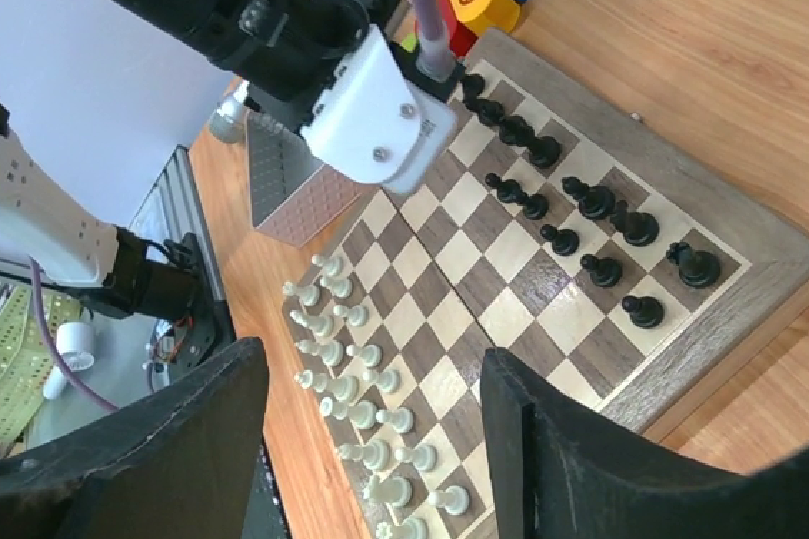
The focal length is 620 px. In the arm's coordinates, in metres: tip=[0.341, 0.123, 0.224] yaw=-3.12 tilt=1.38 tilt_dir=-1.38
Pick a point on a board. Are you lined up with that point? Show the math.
Board: at (466, 288)
Where the gripper would land if lowered straight down: (685, 458)
Gap right in the image ≈ -0.105 m
Gap up in the image ≈ 0.114 m
Image right, in the arm's axes = (cos(yaw), sin(yaw)) = (cos(-3.12), sin(-3.12)) = (-1.000, -0.022)
Image up, in the arm's axes = (-sin(yaw), cos(yaw)) = (0.022, -1.000)
Move = gap right × image right + gap up × image up = -0.105 × (-1.000, -0.022) + 0.114 × (0.022, -1.000) = (0.108, -0.112) m
Target = tip + move = (0.341, 0.123) + (0.108, -0.112) = (0.449, 0.011) m
Distance to move = √(0.108² + (-0.112)²) = 0.156 m
Lined up (within 0.02 m)? 0.156 ≥ 0.02, so no
